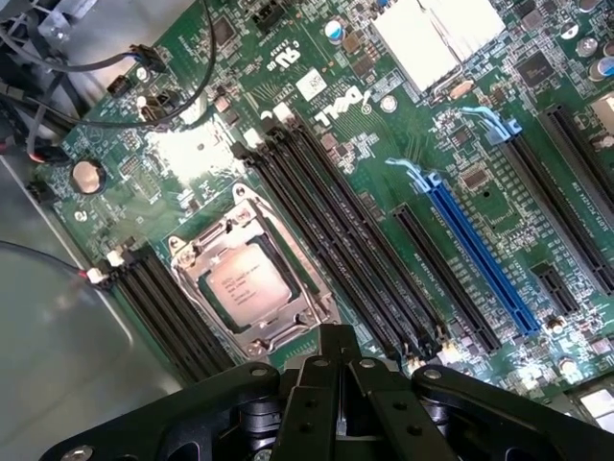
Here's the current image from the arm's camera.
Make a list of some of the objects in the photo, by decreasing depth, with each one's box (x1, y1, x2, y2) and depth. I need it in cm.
1. black cable: [0, 94, 74, 137]; 24.8 cm
2. black PCIe slot: [115, 247, 234, 383]; 24.5 cm
3. black cable: [0, 240, 86, 278]; 22.2 cm
4. black cable: [26, 73, 64, 162]; 22.1 cm
5. black PCIe slot: [245, 151, 419, 359]; 21.2 cm
6. black PCIe slot: [269, 126, 440, 357]; 20.3 cm
7. black PCIe slot: [292, 122, 449, 337]; 19.9 cm
8. green motherboard: [37, 0, 614, 401]; 19.4 cm
9. black PCIe slot: [393, 206, 502, 353]; 19.2 cm
10. blue PCIe slot: [389, 159, 540, 335]; 18.6 cm
11. black RAM slot: [531, 263, 580, 316]; 18.3 cm
12. black PCIe slot: [503, 136, 614, 295]; 17.6 cm
13. black PCIe slot: [539, 105, 614, 228]; 17.0 cm

